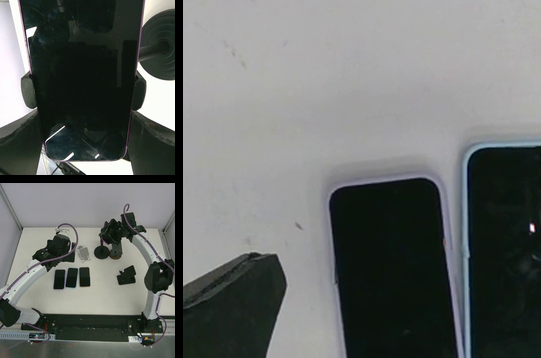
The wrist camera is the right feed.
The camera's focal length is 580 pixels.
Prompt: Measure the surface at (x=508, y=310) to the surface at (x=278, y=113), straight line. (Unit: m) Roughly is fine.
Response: Close to 0.19 m.

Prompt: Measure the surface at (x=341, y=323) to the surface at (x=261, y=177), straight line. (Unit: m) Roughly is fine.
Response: Close to 0.11 m.

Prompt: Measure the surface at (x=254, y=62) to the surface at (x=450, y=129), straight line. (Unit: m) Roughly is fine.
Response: Close to 0.14 m.

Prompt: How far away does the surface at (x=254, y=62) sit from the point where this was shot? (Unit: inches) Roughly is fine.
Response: The depth is 16 in.

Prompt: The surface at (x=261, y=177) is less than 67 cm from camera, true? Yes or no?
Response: yes

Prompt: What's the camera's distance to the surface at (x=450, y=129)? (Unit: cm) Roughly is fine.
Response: Depth: 36 cm.

